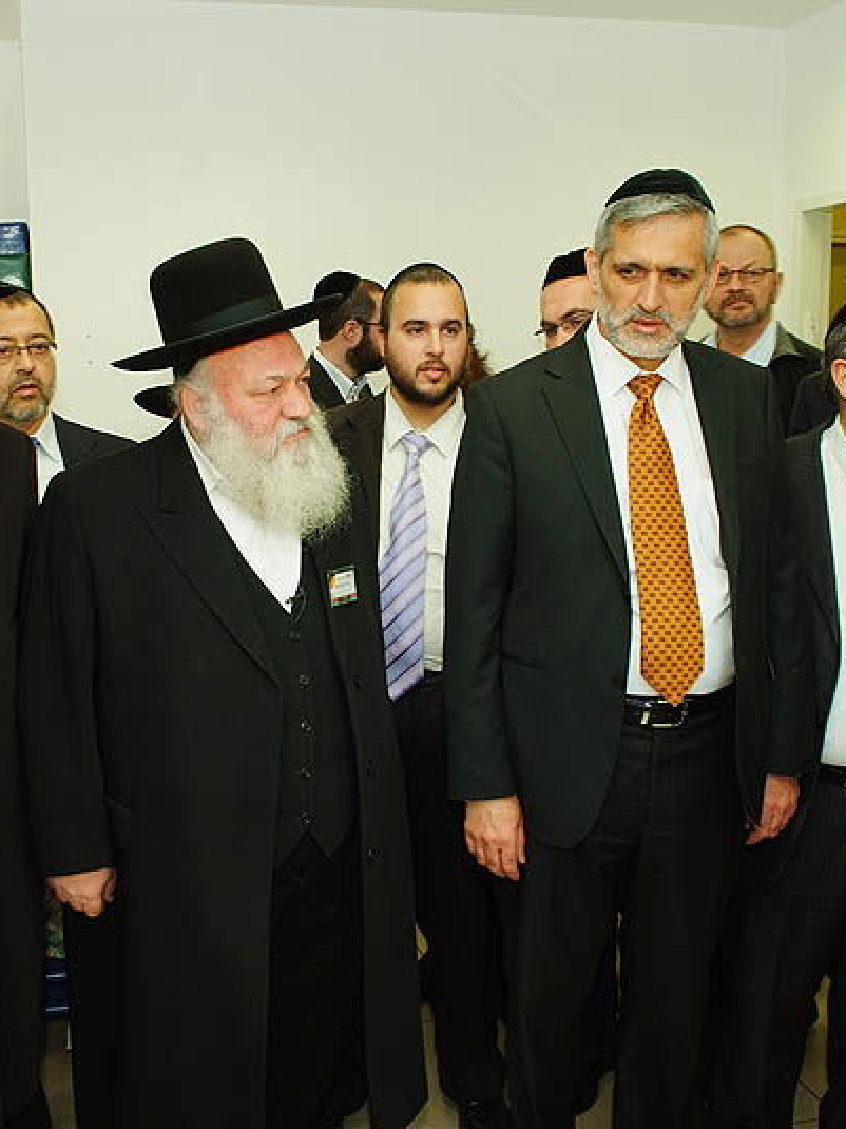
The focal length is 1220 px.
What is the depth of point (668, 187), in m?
1.73
